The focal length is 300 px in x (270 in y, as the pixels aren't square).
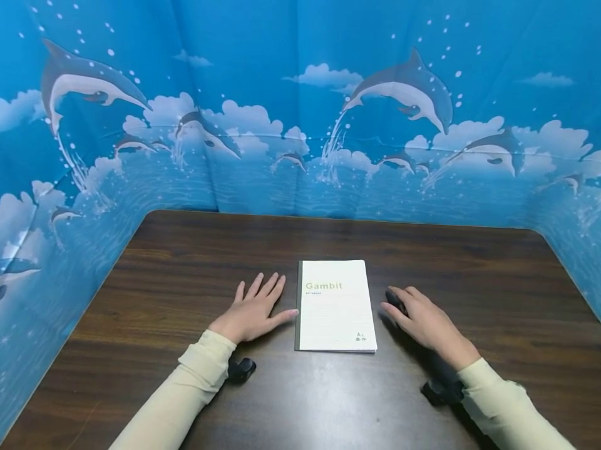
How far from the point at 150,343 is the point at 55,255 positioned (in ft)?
0.766

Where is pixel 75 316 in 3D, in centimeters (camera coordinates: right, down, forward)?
(-42.9, 19.5, 56.5)

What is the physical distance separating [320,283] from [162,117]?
50.0 centimetres

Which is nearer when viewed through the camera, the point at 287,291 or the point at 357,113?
the point at 357,113

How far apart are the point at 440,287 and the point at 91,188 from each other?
730mm

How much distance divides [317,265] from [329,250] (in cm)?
5.3

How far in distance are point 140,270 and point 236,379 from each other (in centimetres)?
33.9

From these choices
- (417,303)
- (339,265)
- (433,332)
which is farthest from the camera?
(339,265)

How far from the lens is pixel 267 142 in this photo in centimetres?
60.7

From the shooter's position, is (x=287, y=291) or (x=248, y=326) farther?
(x=287, y=291)

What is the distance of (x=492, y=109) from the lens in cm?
51.0

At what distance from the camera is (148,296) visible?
0.598 m

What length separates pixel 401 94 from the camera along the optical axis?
1.647 feet

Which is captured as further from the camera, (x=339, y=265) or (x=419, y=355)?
(x=339, y=265)

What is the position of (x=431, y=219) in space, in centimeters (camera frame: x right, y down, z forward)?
(32.8, -1.4, 73.9)

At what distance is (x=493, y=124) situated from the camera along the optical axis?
0.531 meters

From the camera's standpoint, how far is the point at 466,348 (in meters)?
0.439

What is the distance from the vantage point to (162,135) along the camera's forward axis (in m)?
0.639

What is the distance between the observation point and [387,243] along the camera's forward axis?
2.289 feet

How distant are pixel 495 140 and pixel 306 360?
0.570m

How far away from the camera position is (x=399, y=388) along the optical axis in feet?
1.576

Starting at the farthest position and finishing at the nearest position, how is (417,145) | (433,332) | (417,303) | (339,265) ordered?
(339,265), (417,145), (417,303), (433,332)

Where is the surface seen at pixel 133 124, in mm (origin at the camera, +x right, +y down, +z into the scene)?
(-342, -230, 606)
